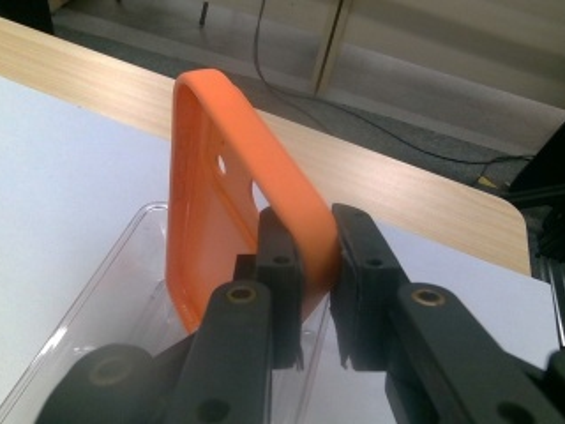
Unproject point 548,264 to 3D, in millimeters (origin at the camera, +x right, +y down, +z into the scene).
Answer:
(854, 168, 1240)

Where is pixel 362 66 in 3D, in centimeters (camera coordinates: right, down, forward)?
(36.6, -66.5, 175.4)

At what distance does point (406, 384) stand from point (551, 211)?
1.456 meters

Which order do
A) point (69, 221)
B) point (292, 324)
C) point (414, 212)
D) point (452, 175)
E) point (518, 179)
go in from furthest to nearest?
point (452, 175) → point (518, 179) → point (414, 212) → point (69, 221) → point (292, 324)

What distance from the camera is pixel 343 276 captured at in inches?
3.33

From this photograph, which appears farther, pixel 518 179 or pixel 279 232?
pixel 518 179

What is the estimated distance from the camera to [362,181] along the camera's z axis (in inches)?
14.03

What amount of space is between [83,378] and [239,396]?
0.076 feet

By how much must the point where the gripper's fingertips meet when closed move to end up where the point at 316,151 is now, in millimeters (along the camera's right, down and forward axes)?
(26, -65, 258)

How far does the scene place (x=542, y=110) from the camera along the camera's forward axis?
176.6 cm

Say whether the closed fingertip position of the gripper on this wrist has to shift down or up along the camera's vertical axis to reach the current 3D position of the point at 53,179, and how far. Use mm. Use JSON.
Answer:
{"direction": "up", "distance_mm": 30}

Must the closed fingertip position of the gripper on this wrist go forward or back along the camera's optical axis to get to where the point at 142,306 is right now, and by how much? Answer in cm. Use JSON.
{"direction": "forward", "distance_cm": 11.5}

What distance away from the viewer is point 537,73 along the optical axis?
4.091 ft

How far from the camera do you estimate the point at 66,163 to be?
0.927 feet

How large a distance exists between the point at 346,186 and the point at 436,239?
89 millimetres

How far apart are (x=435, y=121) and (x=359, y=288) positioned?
1.662m

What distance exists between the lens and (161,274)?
0.241 metres

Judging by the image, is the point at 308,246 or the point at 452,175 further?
the point at 452,175

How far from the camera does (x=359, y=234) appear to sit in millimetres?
89

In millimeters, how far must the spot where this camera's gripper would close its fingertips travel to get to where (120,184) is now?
211

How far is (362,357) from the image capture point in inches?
3.04

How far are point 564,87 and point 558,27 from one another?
8.36 inches

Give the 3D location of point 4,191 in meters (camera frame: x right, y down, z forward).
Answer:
(-0.192, -0.014, 0.259)

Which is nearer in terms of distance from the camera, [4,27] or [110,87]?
[110,87]

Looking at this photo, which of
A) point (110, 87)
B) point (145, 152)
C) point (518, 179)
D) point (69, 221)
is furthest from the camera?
point (518, 179)

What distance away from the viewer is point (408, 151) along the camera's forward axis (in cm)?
149.6

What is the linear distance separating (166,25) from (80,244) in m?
1.762
